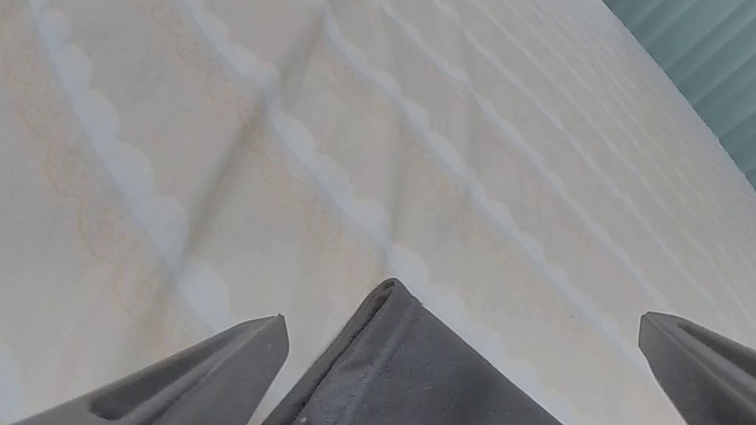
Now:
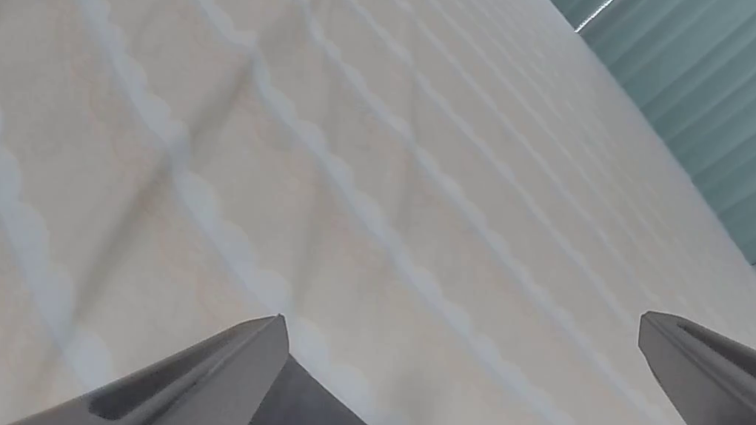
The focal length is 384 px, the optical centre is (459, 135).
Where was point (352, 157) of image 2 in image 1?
[422, 101]
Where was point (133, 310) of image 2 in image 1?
[242, 239]
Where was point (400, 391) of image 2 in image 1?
[491, 312]
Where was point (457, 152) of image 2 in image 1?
[512, 101]
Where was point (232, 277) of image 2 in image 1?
[332, 206]
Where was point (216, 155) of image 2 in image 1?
[304, 97]
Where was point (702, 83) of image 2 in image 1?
[724, 44]
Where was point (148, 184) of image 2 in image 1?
[245, 122]
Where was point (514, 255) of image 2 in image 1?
[572, 194]
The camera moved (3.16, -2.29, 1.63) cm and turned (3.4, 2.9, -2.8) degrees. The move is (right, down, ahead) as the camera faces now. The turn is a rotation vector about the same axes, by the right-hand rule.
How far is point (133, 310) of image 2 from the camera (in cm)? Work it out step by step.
In image 1: (242, 239)
Lens distortion: too large to triangulate
Depth by eye ≈ 11.1 cm
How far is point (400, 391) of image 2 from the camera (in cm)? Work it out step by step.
In image 1: (491, 312)
Lens distortion: too large to triangulate
Depth by eye ≈ 16.9 cm
